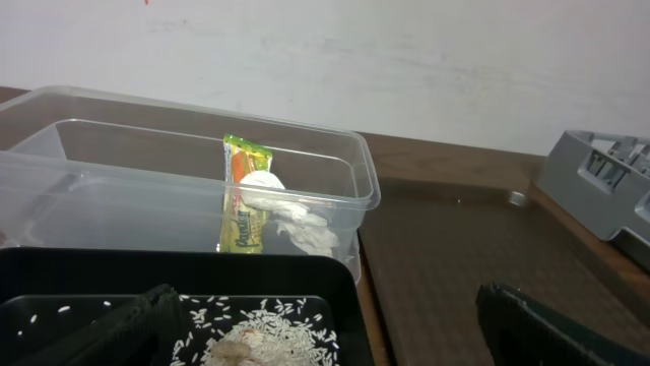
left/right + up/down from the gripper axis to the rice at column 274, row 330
You'd move 4.0 centimeters to the left and 14.2 centimeters down.

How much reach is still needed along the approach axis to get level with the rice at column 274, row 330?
The rice at column 274, row 330 is 10.7 centimeters ahead.

